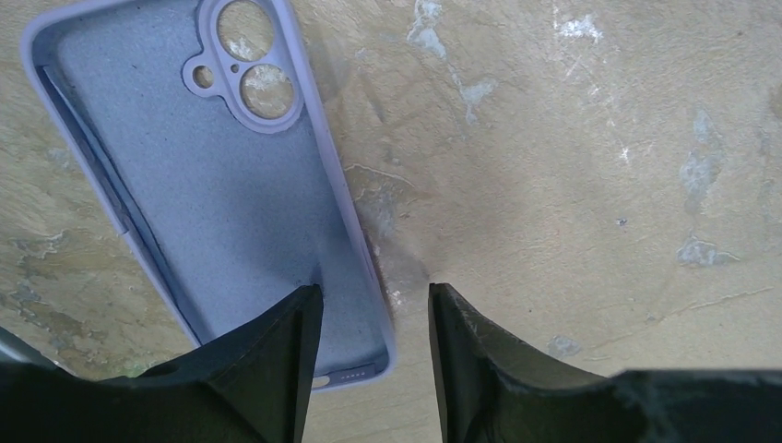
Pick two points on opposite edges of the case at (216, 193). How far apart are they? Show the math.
True span: about 7.8 cm
Edges: (115, 226), (337, 155)
Span in pixels = sqrt((337 - 115)^2 + (226 - 155)^2) = 233 px
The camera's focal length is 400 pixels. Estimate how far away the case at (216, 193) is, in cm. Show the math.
Distance from the camera = focal length * true span / span in pixels = 400 * 7.8 / 233 = 13.4 cm
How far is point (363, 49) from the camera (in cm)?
12.1
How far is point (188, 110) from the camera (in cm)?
12.3
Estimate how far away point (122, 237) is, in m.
0.144
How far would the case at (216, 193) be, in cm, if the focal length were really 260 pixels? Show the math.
Distance from the camera = focal length * true span / span in pixels = 260 * 7.8 / 233 = 8.7 cm
